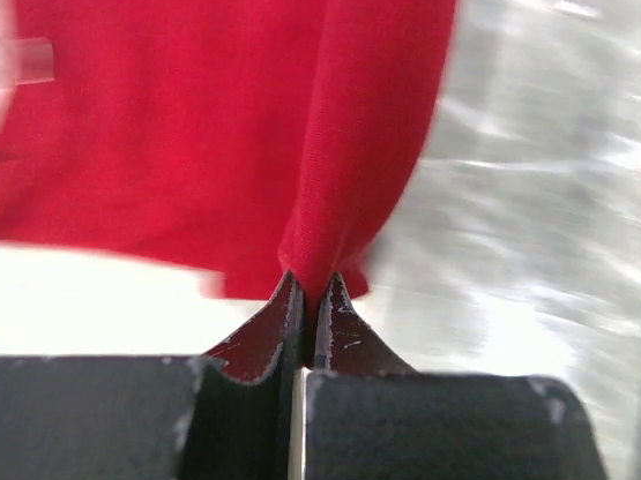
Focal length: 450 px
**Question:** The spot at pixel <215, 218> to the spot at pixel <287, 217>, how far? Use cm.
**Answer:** 4.5 cm

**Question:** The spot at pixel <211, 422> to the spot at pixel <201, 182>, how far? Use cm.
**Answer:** 25.1 cm

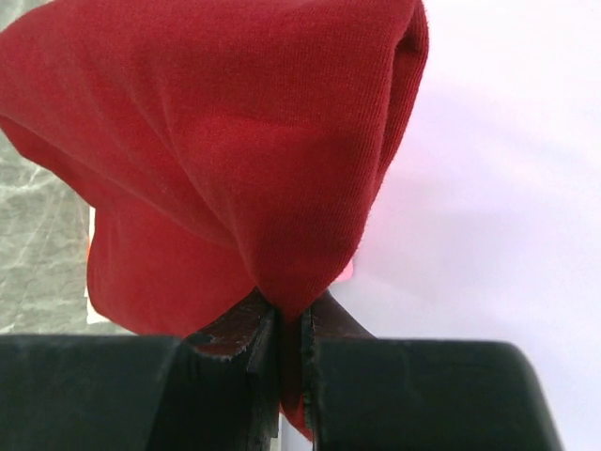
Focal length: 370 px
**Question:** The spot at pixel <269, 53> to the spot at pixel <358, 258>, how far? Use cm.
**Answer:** 38.1 cm

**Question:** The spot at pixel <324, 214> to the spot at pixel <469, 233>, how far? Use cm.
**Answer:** 28.7 cm

